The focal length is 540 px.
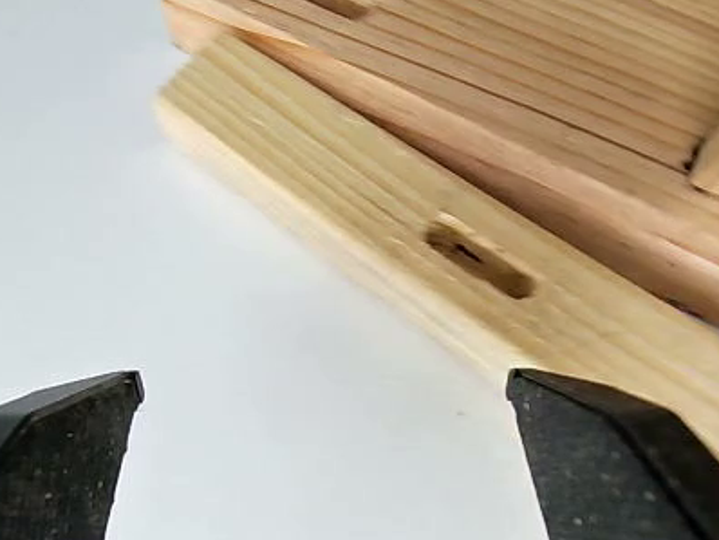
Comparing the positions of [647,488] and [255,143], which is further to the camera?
[255,143]

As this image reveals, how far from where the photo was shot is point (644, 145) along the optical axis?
160mm

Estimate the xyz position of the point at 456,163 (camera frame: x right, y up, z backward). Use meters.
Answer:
(0.028, 0.031, -0.174)

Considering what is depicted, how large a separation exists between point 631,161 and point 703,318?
0.050 m

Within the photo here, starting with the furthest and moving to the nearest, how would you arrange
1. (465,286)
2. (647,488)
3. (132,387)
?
(465,286)
(132,387)
(647,488)

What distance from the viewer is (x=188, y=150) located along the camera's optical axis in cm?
18.4

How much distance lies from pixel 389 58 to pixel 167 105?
69 millimetres

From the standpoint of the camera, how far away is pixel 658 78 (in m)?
0.173

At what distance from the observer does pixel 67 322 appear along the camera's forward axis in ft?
0.487

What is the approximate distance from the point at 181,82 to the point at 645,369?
0.153m

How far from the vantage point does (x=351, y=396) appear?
14.3 cm

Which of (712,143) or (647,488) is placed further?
(712,143)

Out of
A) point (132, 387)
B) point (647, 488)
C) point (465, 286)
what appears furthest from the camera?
point (465, 286)

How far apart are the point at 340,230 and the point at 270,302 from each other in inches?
1.16

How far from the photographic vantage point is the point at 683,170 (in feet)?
0.515

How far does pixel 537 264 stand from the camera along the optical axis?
0.480 feet

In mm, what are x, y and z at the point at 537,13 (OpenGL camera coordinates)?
(53, 77, -187)

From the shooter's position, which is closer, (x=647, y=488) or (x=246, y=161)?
(x=647, y=488)

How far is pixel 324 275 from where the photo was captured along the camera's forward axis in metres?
0.164

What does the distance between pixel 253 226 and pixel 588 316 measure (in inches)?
3.85

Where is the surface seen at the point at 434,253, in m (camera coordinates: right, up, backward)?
(0.019, 0.004, -0.148)

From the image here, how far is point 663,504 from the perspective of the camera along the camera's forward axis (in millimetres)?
59

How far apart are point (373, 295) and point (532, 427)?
0.258 ft
